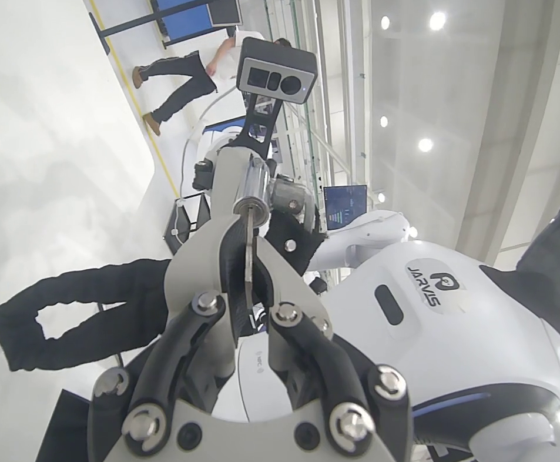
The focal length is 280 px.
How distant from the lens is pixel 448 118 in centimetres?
409.2

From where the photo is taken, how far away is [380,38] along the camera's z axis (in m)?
4.31

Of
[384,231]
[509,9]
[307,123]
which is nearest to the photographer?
[384,231]

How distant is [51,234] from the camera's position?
0.30 meters

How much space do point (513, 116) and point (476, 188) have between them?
110.5 cm

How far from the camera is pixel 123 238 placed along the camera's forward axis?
451mm

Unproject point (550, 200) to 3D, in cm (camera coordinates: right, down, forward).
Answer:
(347.2, -39.3, 375.2)

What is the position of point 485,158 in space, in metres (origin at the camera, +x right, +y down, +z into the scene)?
(2.808, -0.996, 4.052)

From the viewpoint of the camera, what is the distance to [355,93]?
4.71 m

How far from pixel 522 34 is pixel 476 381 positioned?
4.33 meters

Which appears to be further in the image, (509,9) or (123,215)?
(509,9)

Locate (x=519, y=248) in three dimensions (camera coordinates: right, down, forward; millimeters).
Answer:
(3342, 237, 4115)

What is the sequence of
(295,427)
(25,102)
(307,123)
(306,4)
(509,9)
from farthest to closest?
(307,123) > (306,4) > (509,9) > (25,102) > (295,427)

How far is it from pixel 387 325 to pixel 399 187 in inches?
211.29

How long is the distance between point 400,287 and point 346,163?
5.35 m

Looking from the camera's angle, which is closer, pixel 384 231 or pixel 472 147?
pixel 384 231

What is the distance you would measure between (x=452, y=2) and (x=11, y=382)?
16.123 feet

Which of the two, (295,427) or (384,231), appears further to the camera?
(384,231)

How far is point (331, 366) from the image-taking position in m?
0.07

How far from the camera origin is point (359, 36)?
13.929 ft

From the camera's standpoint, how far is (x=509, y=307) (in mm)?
373

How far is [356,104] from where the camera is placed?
4811mm

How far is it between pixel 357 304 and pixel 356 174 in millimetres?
5381
